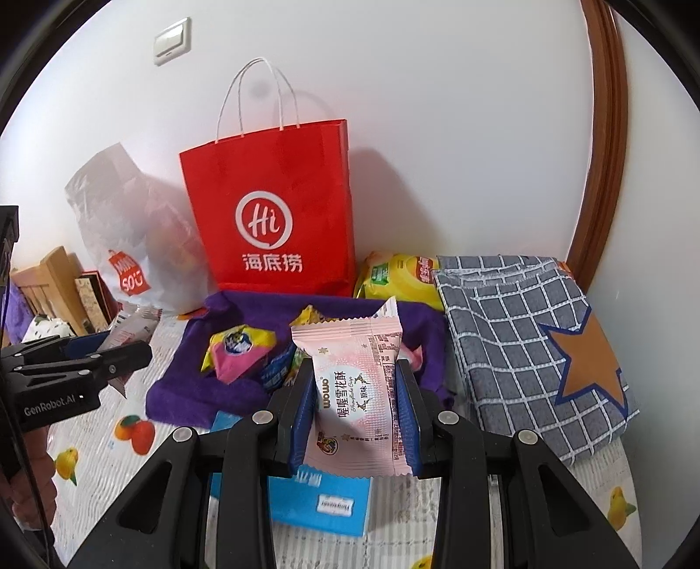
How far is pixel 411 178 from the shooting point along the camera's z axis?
401mm

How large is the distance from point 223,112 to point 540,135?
0.539 meters

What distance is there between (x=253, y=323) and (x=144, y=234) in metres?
0.227

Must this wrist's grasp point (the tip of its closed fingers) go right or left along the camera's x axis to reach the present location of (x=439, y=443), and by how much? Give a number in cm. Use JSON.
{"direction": "right", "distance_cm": 2.3}

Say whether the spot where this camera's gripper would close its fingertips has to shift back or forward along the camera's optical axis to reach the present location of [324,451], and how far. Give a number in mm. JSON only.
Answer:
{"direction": "back", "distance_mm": 34}

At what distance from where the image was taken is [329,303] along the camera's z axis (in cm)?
38.8

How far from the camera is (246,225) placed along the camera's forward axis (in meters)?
0.337

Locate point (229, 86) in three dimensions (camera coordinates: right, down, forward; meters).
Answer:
(-0.205, -0.343, 0.302)

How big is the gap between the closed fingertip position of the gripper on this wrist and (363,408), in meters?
0.031

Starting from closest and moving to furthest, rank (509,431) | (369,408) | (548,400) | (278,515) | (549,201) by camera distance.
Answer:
(369,408) < (278,515) < (509,431) < (548,400) < (549,201)

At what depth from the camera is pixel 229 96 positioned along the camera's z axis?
0.316 meters

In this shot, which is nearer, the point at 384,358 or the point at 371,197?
the point at 384,358

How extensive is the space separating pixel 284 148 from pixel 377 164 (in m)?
0.176

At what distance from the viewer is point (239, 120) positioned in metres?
0.343

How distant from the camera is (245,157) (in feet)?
0.904

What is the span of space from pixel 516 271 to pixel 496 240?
3.70 inches

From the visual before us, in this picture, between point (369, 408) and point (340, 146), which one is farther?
point (340, 146)

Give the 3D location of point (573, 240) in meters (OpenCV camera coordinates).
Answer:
(0.457, -0.119, 0.419)

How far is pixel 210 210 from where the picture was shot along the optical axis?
1.063ft

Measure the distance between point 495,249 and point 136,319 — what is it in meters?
0.538

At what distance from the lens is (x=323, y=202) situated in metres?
0.306

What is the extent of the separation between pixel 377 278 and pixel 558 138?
0.424 meters

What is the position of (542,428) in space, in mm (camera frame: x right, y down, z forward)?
(202, 141, 214)

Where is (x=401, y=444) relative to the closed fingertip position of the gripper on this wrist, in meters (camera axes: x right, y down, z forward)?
(0.017, 0.022, -0.034)

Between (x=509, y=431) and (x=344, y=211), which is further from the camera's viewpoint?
(x=344, y=211)

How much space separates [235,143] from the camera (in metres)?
0.263

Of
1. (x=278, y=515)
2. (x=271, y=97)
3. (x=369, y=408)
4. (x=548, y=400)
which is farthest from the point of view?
(x=271, y=97)
